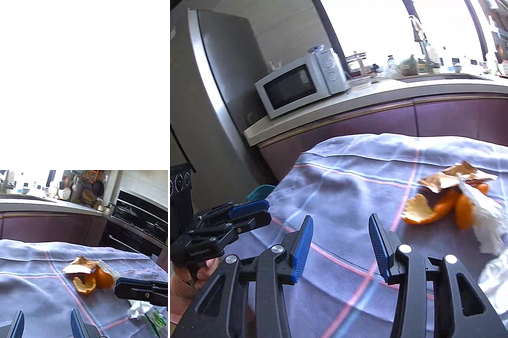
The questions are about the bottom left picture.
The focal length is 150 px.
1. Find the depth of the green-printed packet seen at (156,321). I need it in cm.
The distance from the camera to the green-printed packet seen at (156,321) is 26.7 centimeters.
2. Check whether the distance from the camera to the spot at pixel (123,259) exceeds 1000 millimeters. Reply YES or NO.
NO
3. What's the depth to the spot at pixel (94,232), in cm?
The spot at pixel (94,232) appears at a camera distance of 172.8 centimeters.
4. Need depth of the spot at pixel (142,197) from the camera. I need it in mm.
Looking through the camera, the spot at pixel (142,197) is about 1912 millimeters away.
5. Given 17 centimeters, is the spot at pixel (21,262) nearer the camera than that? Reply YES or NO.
NO
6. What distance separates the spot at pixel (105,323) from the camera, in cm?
The estimated depth of the spot at pixel (105,323) from the camera is 23.3 centimeters.
